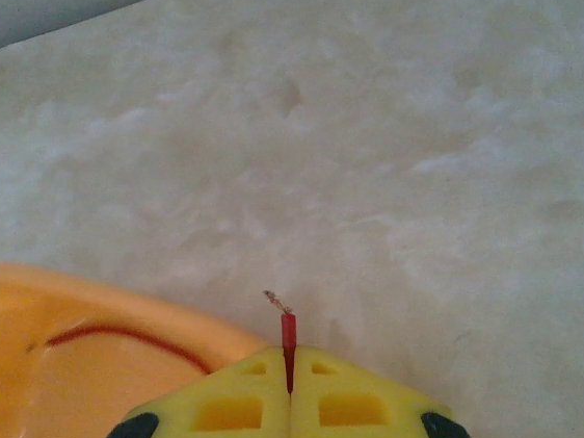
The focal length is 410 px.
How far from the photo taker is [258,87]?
198 millimetres

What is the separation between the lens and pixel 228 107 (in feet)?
0.656

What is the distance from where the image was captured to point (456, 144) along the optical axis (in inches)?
6.73

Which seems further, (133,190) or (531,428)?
(133,190)

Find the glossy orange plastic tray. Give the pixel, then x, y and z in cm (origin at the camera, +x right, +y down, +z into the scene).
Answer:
(14, 378), at (-12.3, 7.0, 17.7)

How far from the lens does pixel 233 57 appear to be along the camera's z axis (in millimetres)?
205

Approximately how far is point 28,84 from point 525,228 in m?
0.270

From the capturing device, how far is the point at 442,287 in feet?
0.527

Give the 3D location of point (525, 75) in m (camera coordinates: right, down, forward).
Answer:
(0.097, -0.060, 0.170)

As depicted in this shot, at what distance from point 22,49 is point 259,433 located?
27.7 cm

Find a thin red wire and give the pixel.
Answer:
(288, 332)

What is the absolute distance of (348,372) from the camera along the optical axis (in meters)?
0.078

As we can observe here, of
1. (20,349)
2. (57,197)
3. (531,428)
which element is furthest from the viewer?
(57,197)

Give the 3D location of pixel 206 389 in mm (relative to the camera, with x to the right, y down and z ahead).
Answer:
(-15, 30, 71)

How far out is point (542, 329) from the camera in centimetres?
15.0

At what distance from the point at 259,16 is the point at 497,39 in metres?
0.113

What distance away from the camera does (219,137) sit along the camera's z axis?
7.78 inches

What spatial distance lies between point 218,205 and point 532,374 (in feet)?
0.466
